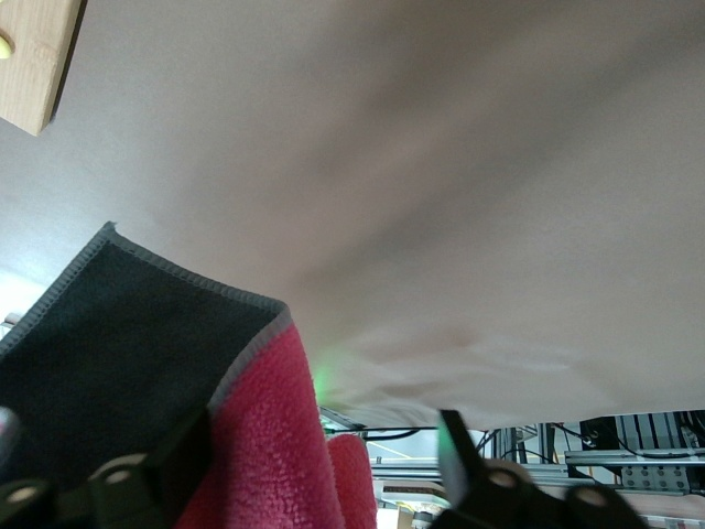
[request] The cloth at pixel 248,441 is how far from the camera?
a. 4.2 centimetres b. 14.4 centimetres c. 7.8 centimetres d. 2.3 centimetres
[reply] b
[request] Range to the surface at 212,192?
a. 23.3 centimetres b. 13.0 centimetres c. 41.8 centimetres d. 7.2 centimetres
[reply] c
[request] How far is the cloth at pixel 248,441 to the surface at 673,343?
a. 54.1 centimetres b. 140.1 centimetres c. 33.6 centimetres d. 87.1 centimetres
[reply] a
